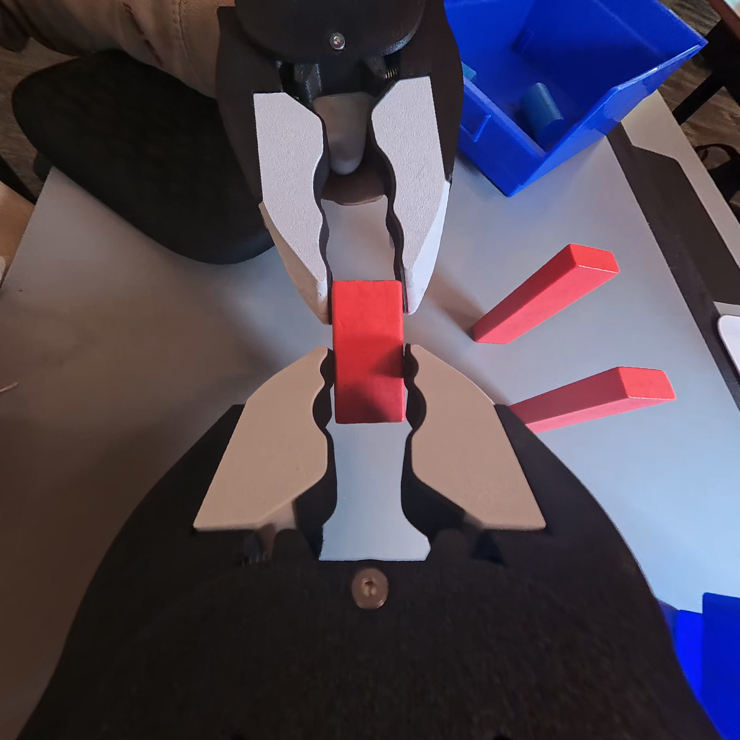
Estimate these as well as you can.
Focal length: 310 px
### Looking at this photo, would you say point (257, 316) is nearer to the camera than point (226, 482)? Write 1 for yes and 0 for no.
0

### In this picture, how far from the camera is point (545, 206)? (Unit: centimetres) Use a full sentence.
In camera coordinates, point (545, 206) has a depth of 32.5 cm.

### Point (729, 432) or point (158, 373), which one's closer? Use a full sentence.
Weighing point (158, 373) against point (729, 432) for camera distance, the nearer is point (158, 373).

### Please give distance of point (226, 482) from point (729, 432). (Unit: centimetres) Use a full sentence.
Measured point to point, point (226, 482) and point (729, 432) are 40.8 cm apart.

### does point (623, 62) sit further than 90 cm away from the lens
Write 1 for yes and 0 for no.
0

